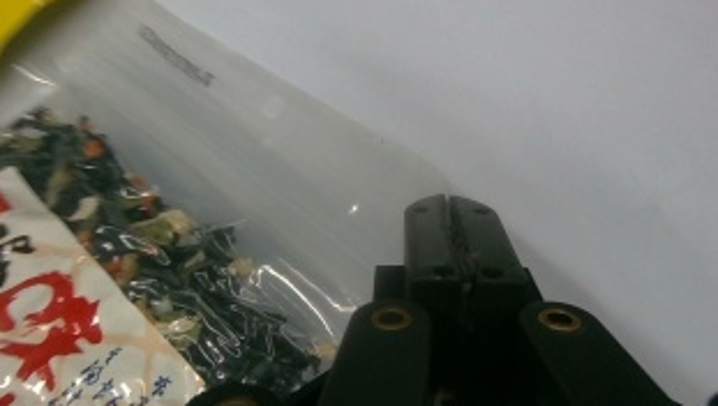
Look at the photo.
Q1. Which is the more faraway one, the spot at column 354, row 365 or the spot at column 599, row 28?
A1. the spot at column 599, row 28

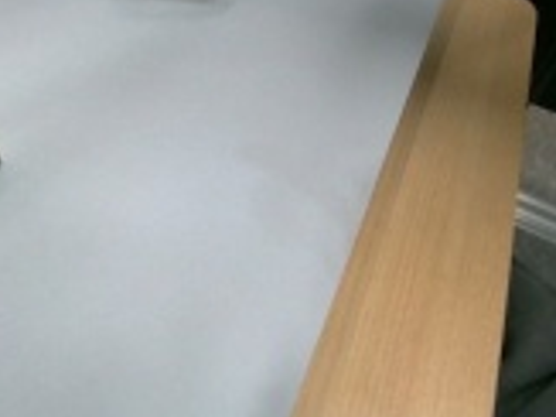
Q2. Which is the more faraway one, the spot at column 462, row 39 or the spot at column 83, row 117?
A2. the spot at column 462, row 39

